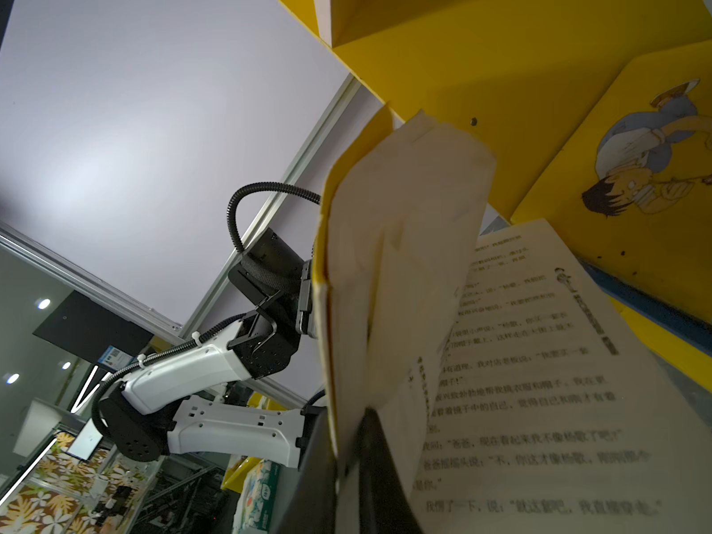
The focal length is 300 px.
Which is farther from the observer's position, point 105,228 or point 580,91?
point 105,228

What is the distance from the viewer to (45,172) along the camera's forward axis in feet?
1.96

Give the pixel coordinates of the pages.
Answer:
(537, 370)

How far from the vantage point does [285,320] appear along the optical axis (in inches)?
14.09

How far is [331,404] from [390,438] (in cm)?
2.3

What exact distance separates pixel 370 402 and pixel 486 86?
258mm

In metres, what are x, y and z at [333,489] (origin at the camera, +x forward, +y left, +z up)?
(0.066, 0.005, -0.045)

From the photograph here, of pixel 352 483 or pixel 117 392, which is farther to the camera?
pixel 117 392

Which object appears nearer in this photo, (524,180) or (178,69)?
(524,180)

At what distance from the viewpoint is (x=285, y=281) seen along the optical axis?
1.078 ft

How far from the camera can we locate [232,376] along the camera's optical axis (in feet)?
1.23

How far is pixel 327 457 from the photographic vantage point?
0.07 metres

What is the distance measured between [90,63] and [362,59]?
619 mm

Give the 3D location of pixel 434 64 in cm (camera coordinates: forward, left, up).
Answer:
(23.3, -6.1, 14.9)

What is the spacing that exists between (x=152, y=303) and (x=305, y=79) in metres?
0.61

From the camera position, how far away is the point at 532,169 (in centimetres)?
27.0

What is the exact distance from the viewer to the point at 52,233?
0.65 metres

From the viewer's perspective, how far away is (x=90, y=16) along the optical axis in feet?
1.65
